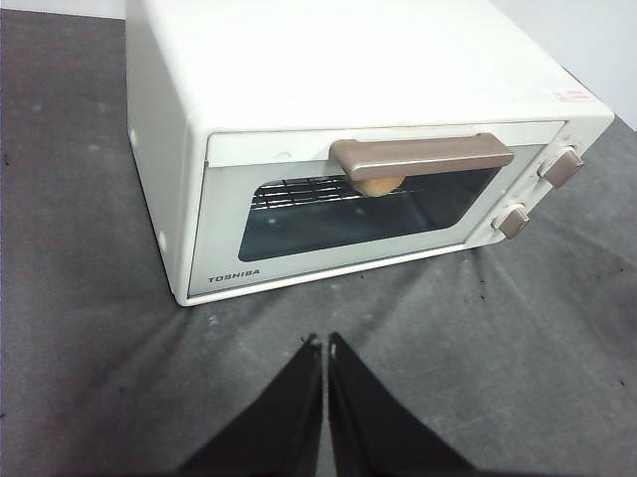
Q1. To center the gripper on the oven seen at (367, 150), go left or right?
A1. Looks like right.

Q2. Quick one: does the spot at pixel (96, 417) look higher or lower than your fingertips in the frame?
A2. The spot at pixel (96, 417) is lower in the frame.

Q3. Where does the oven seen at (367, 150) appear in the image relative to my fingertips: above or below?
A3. The oven seen at (367, 150) appears above the fingertips in the image.

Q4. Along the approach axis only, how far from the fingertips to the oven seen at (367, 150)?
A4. Roughly 155 mm ahead of the tips.

